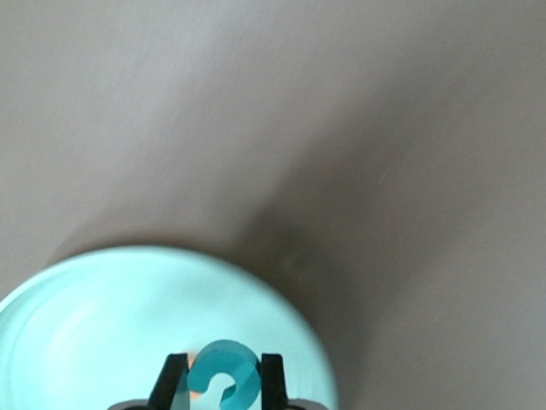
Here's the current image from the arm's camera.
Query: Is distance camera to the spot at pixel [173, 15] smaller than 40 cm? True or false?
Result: true
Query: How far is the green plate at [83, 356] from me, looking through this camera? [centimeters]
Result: The camera is 24.4 cm from the green plate at [83, 356].
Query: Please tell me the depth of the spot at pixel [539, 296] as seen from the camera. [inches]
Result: Maybe 10.2 in.
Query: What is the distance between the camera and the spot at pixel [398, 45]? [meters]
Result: About 0.220 m.
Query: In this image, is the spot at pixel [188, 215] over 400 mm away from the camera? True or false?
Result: false
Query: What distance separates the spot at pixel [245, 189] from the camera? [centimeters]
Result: The depth is 23.3 cm.
